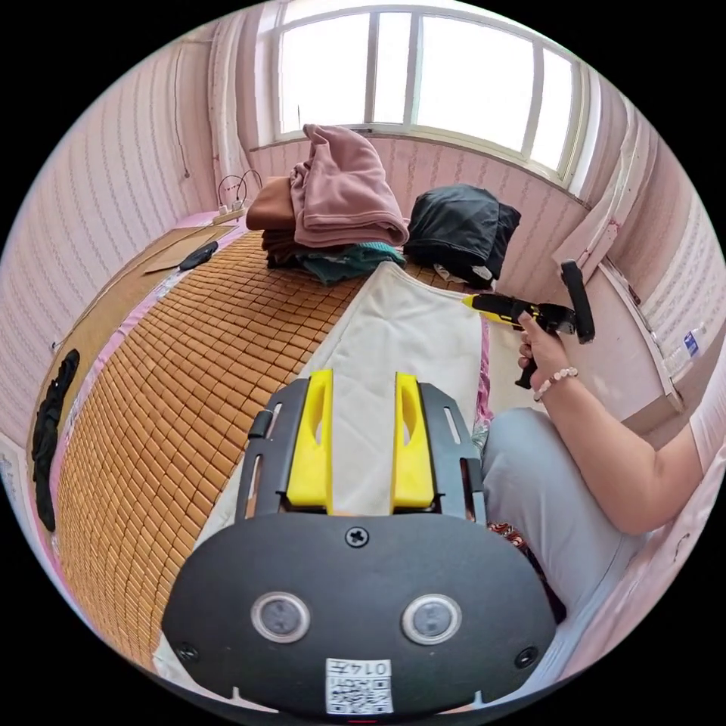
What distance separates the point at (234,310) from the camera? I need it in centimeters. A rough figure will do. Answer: 52 cm
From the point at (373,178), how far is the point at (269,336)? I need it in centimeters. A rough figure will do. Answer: 51 cm
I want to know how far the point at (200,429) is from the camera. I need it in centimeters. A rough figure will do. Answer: 34 cm
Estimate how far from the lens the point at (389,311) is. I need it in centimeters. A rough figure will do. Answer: 49 cm
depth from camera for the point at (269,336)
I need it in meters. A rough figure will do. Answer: 0.47 m
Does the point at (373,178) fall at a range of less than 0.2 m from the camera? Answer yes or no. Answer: no
